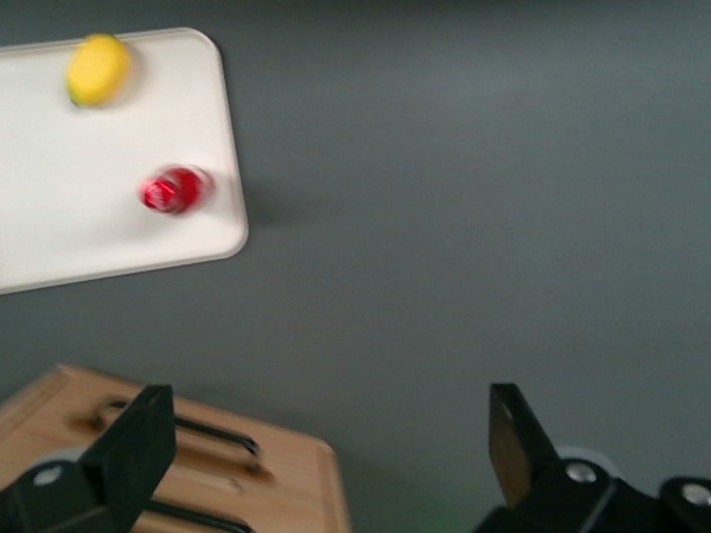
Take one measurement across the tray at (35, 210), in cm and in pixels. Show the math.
Real span: about 27.2 cm
Edge pixels: (63, 42), (89, 279)
Span in the image = sqrt((89 - 63)^2 + (279 - 42)^2) = 238 px
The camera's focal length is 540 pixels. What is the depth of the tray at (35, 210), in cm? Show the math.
Distance from the camera = focal length * real span / span in the image = 540 * 27.2 / 238 = 61.7 cm
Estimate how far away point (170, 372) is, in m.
0.642
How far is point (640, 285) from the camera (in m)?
0.721
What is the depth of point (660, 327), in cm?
72.9
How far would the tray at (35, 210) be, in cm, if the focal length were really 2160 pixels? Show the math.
Distance from the camera = focal length * real span / span in the image = 2160 * 27.2 / 238 = 246.9 cm
